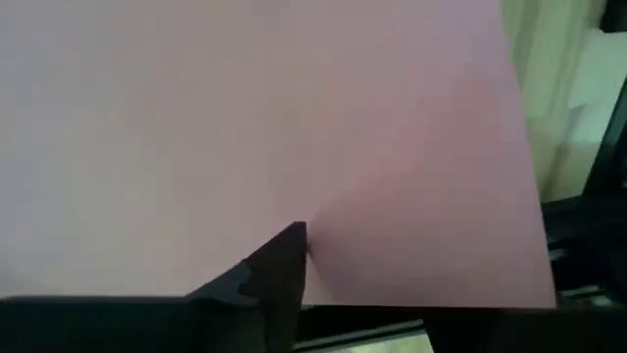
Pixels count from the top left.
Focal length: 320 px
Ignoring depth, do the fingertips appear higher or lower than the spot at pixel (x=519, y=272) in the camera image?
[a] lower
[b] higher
b

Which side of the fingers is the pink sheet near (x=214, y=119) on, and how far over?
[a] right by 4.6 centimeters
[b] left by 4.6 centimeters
b

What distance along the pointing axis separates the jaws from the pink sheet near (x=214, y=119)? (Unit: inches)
0.6 inches

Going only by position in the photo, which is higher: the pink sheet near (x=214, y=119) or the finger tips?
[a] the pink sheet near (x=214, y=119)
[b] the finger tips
a

